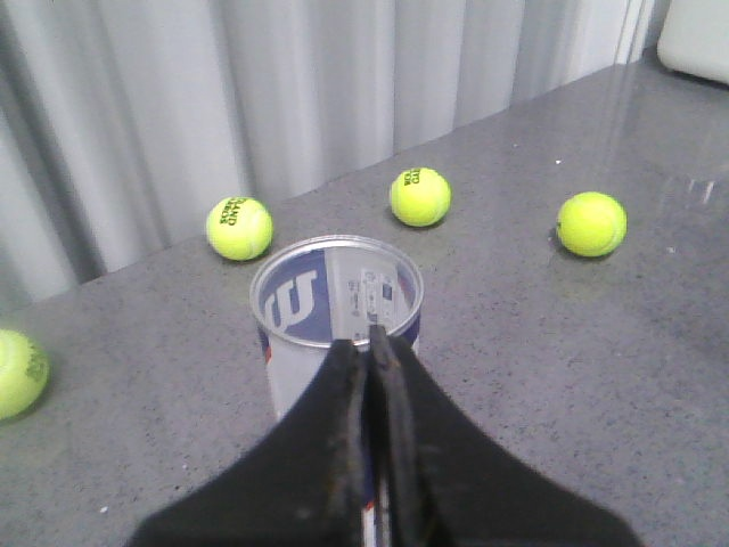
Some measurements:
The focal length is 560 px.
Input: Measured from the camera, is the spot at (517,193) farther than the spot at (460,293)?
Output: yes
Input: From the camera's point of view, is the spot at (185,195) more than 100 centimeters away?
Output: no
Input: what is distance of the spot at (630,18) to the camera
Give it in cm. Use a full sentence.
Output: From the viewpoint of this photo, the spot at (630,18) is 98.7 centimeters away.
Input: depth of the spot at (426,113)
Give it in cm. Use a full sentence.
Output: The spot at (426,113) appears at a camera distance of 82.9 centimeters.
Input: The spot at (556,386) and the spot at (285,155): which of them is farther from the lens? Use a full sentence.
Output: As for the spot at (556,386) and the spot at (285,155), the farther away is the spot at (285,155).
Input: How far off is the spot at (556,386) from the spot at (517,193) (cm)? Use a full sentence.
Output: The 3D distance between the spot at (517,193) and the spot at (556,386) comes to 29.8 centimeters.
Input: Determine the distance from the spot at (426,113) to the spot at (185,195). Give it in cm. Use a full sentence.
Output: The distance separating the spot at (426,113) and the spot at (185,195) is roughly 37.8 centimeters.
Input: What's the distance between the spot at (285,155) and the spot at (630,18) (cm)? Use a full sentence.
Output: The spot at (285,155) and the spot at (630,18) are 68.9 centimeters apart.
